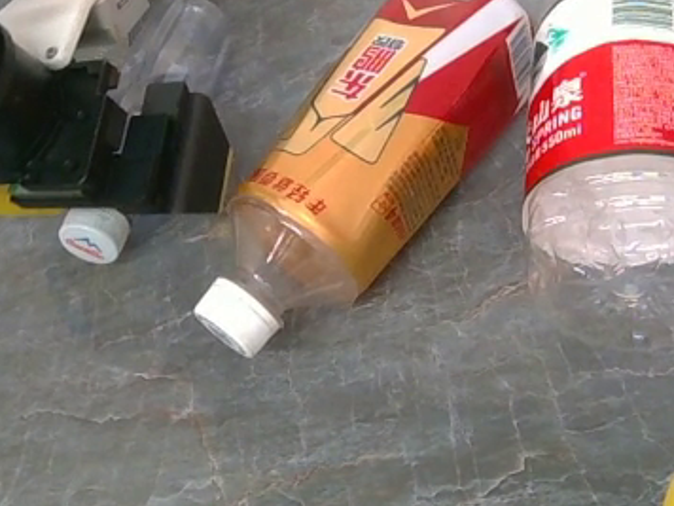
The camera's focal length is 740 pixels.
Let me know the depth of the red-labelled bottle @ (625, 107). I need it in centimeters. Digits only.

23.8

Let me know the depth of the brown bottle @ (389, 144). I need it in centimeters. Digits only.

28.1

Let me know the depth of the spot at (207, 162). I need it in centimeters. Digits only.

33.5

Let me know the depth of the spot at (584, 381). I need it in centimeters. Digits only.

25.1

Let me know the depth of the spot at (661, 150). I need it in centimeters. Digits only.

22.5

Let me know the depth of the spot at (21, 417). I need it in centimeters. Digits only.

35.0

